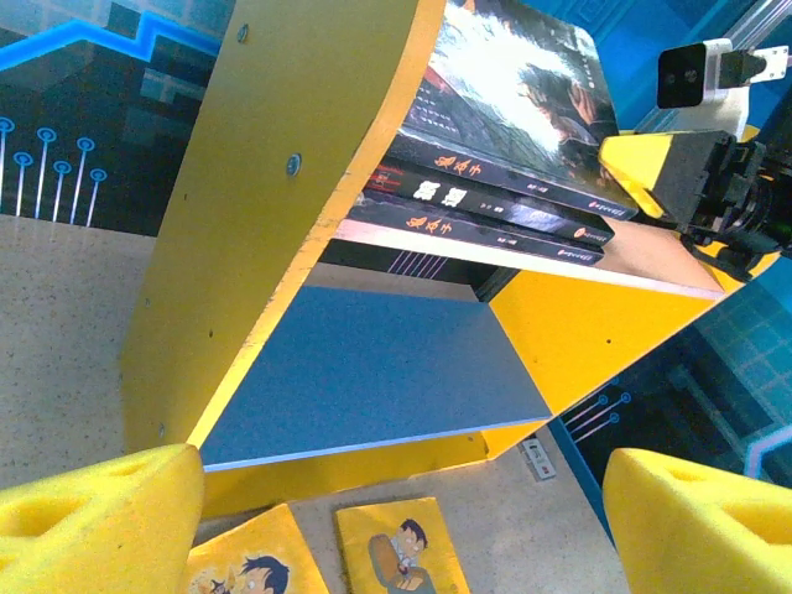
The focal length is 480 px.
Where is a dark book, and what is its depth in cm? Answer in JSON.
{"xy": [400, 178], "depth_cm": 21.4}
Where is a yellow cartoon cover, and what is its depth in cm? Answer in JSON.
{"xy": [397, 545], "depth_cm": 55.5}
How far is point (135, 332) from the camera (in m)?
0.479
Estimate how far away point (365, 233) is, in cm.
22.3
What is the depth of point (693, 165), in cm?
29.8
